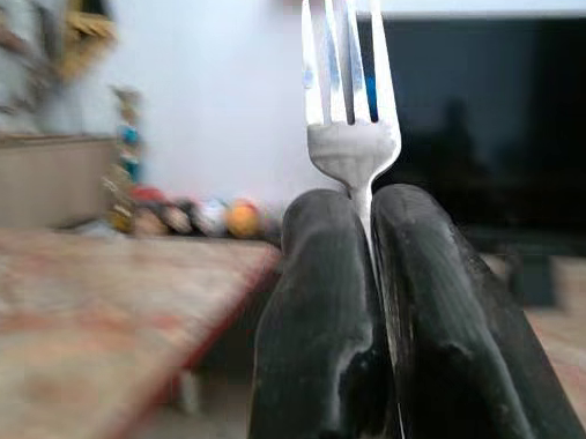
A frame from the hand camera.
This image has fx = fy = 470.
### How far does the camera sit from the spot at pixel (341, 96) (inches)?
5

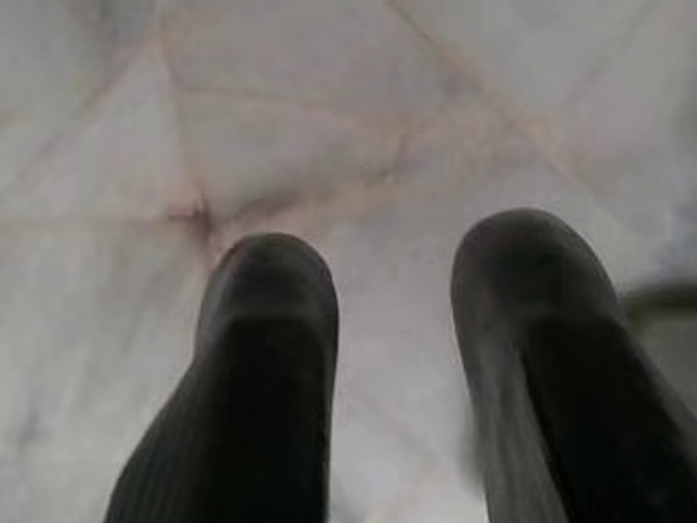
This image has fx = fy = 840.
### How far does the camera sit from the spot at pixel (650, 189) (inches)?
25

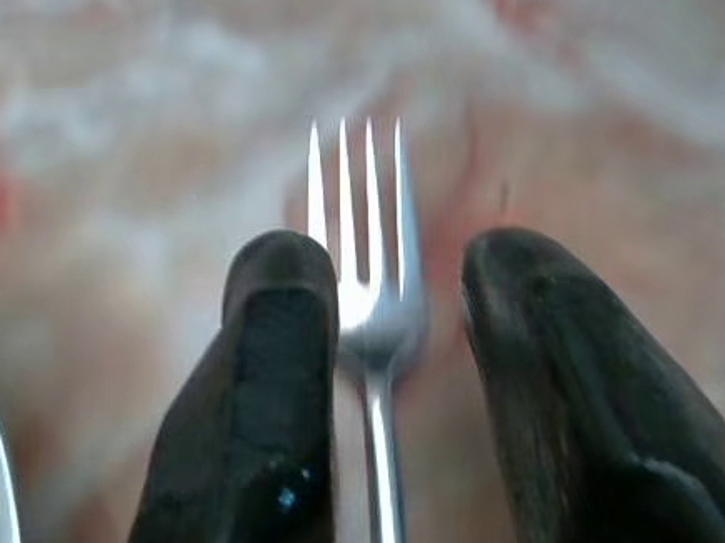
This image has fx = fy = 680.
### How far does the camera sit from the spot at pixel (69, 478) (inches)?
4

